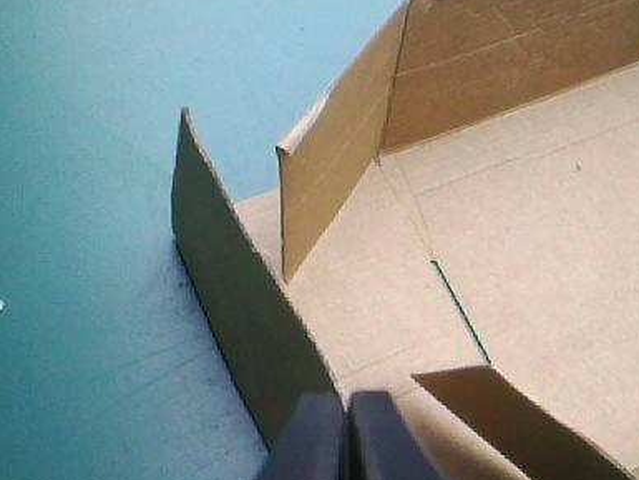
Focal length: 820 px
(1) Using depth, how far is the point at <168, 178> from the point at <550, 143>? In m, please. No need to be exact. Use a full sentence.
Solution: A string stretched from the point at <168, 178> to the point at <550, 143> would measure 0.19 m.
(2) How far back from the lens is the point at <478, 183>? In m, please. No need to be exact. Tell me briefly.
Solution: The depth of the point at <478, 183> is 0.40 m.
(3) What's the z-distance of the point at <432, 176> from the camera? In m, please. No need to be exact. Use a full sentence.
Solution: The picture puts the point at <432, 176> at a depth of 0.39 m.
